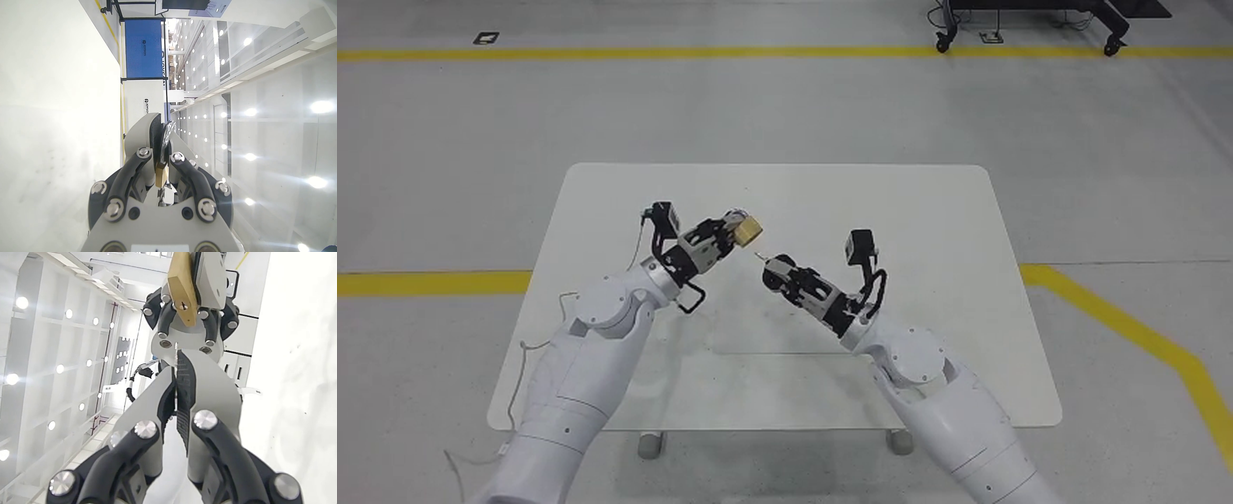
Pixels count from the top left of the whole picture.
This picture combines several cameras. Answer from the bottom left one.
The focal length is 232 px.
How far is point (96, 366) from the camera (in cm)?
686.9
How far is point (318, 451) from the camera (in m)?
0.293
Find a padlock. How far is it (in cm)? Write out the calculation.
Pixel: (183, 284)
Endpoints: (168, 287), (193, 283)
Size in the image = sqrt((193 - 168)^2 + (287 - 283)^2) = 25 px
Real size ≈ 2.1 cm
Distance from the camera = focal length * real size / size in the image = 232 * 2.1 / 25 = 19.5 cm
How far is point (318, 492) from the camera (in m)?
0.276
